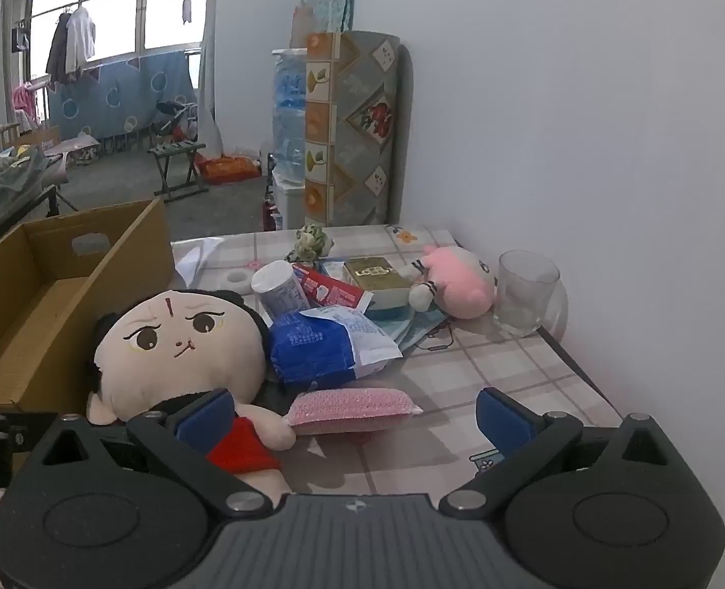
Q: Find the depth of the spot at pixel [430, 204].
A: 751 mm
Q: Along the viewing direction, how far away is the spot at pixel [197, 228]?
A: 1648 mm
Q: Ranking the spot at pixel [554, 56] and the spot at pixel [451, 59] by distance from the camera, which comes out farther?
A: the spot at pixel [451, 59]
